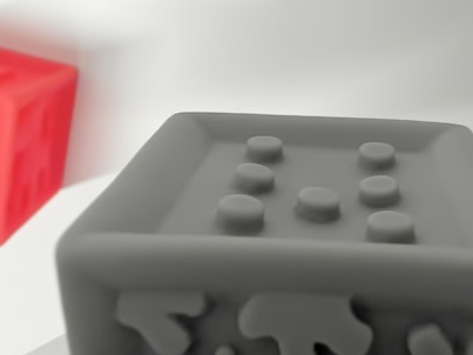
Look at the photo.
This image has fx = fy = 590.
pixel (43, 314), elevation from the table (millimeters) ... 0
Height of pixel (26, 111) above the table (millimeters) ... 43
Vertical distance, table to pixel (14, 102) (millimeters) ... 50
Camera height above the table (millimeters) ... 235
